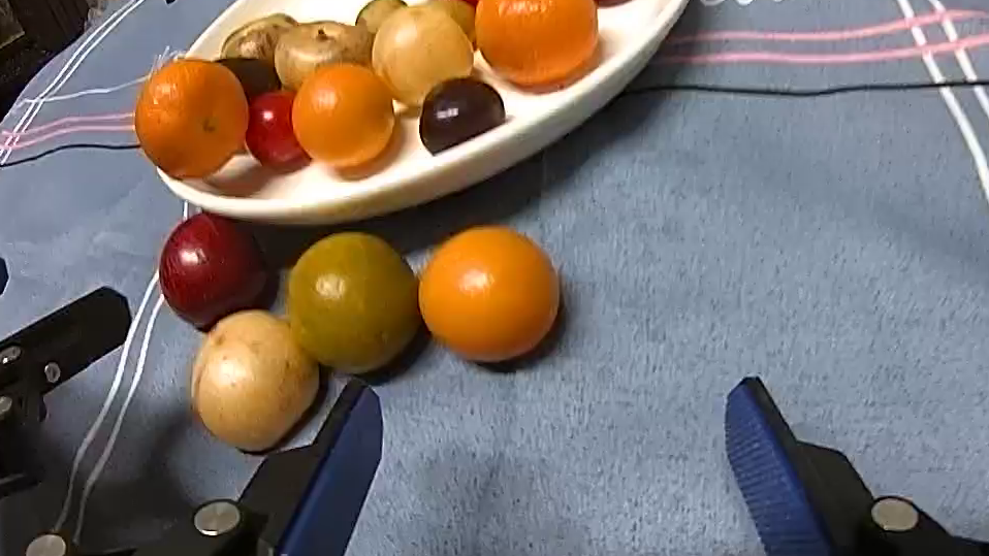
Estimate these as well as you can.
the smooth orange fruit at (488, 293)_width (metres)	0.035
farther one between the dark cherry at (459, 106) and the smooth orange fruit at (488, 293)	dark cherry
